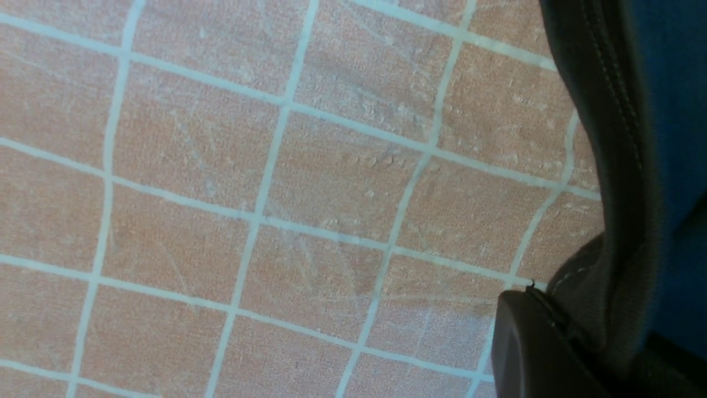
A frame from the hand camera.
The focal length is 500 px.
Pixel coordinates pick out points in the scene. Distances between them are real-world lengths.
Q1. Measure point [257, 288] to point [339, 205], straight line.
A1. around 4.2 cm

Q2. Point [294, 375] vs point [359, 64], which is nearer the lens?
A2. point [359, 64]

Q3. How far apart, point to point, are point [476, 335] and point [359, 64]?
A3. around 11.0 cm

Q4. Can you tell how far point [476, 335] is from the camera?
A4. around 19.1 cm

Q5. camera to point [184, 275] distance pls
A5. around 17.4 cm

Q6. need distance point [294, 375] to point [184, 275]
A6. around 5.6 cm

